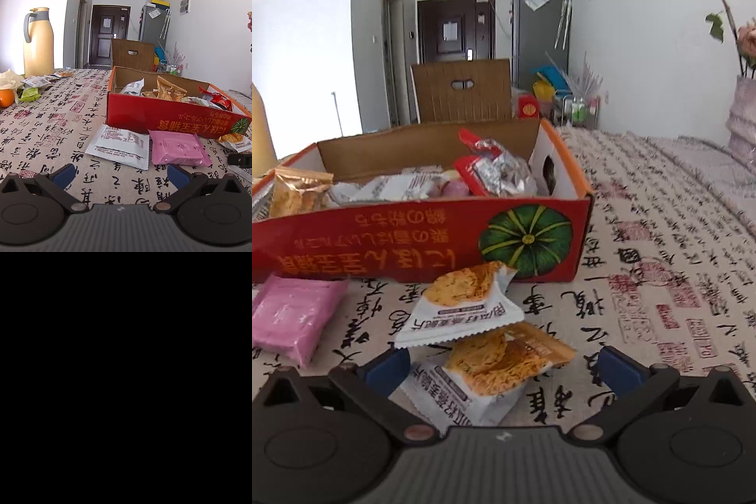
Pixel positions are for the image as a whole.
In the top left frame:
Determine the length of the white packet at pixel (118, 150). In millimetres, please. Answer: 82 mm
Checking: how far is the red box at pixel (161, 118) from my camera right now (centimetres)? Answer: 22.8 cm
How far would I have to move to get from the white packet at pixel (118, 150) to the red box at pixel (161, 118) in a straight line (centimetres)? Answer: 8.8 cm
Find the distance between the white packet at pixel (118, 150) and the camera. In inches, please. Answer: 7.7 in
